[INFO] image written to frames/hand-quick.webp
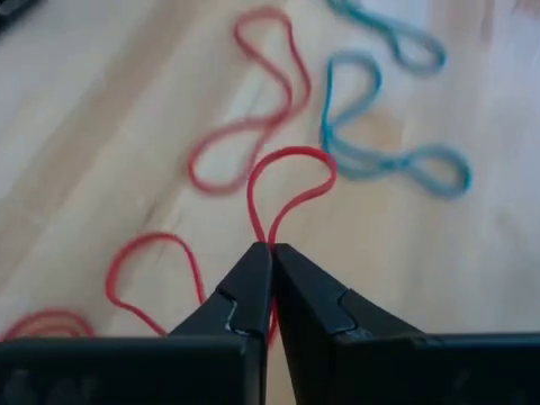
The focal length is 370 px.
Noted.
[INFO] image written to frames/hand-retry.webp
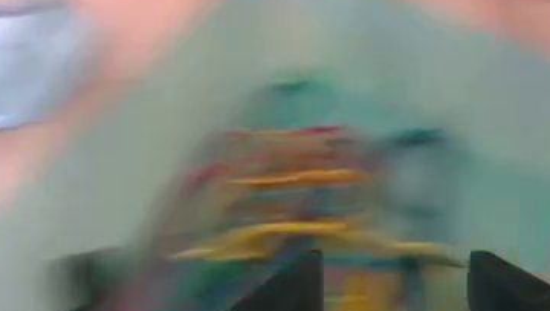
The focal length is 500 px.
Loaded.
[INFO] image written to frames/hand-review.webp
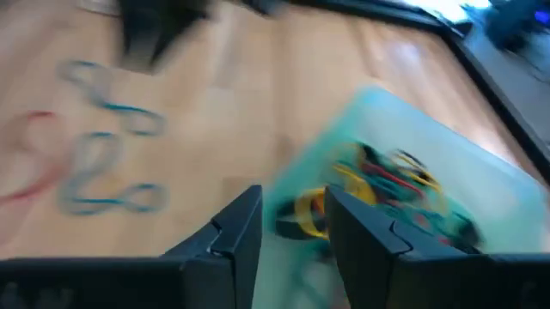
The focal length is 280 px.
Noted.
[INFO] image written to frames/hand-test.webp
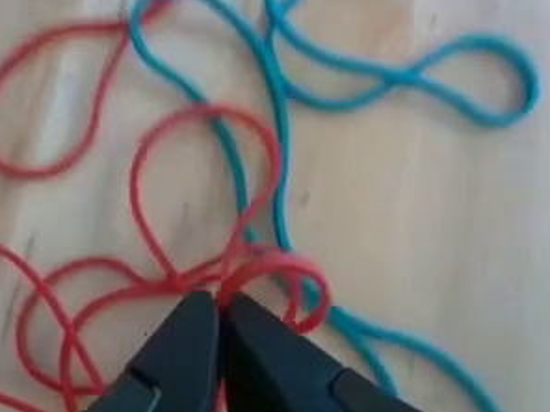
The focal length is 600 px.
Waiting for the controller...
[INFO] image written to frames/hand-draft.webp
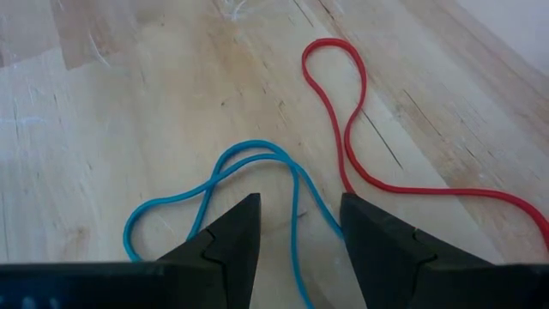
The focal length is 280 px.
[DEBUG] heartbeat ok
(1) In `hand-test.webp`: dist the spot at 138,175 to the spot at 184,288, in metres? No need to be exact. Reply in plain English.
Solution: It comes to 0.03m.
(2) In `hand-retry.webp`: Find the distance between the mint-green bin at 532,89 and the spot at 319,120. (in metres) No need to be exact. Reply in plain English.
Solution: ~0.11m
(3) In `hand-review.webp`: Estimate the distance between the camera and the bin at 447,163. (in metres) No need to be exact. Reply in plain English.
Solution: The depth is 0.34m.
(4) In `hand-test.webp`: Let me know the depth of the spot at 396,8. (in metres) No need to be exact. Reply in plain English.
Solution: About 0.18m.
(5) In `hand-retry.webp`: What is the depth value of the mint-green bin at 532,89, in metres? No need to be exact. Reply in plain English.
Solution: Somewhere near 0.25m.
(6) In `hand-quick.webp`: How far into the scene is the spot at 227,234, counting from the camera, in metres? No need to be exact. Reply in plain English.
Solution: Around 0.16m.
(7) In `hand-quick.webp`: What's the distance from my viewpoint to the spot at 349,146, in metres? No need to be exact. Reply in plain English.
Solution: Maybe 0.19m.
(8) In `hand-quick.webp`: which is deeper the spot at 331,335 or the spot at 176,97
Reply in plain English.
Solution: My answer is the spot at 176,97.
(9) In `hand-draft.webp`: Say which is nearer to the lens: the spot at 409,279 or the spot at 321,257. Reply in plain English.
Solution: The spot at 409,279, it seems.
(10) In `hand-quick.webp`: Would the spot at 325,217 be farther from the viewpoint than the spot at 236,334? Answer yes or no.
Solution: yes
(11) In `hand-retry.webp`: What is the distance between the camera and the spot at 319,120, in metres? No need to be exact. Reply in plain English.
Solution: It's roughly 0.27m from the lens.
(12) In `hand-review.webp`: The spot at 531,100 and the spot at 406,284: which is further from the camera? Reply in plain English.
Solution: The spot at 531,100 sits farther back.
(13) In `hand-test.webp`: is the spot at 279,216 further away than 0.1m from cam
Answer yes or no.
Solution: yes
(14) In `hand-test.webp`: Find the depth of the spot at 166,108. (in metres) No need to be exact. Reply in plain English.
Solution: Its depth is about 0.15m.
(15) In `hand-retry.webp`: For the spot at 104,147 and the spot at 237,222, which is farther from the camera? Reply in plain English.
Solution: That's the spot at 104,147.
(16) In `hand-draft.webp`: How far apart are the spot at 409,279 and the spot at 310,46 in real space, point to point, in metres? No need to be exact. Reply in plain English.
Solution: It comes to 0.12m.
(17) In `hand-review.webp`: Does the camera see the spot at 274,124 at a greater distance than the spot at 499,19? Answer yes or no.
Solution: no
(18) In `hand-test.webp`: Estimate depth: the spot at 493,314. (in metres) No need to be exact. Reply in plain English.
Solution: 0.16m from the camera.
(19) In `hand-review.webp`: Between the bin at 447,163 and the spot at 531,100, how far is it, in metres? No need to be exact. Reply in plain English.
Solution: My estimate is 2.64m.
